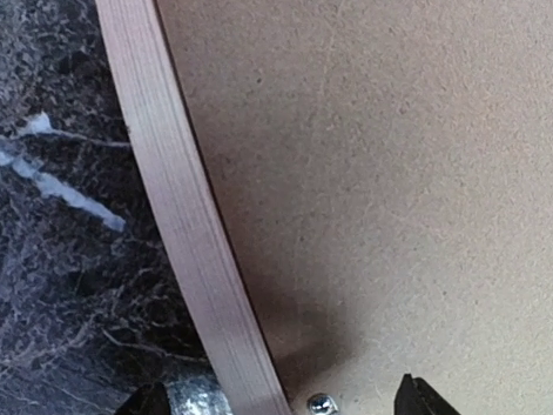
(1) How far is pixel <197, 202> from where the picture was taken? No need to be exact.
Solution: 11 centimetres
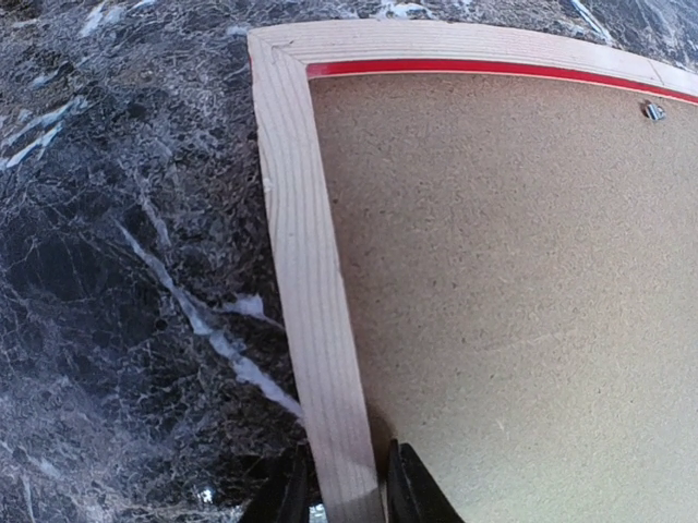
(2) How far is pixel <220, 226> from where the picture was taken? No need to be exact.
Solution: 10 centimetres
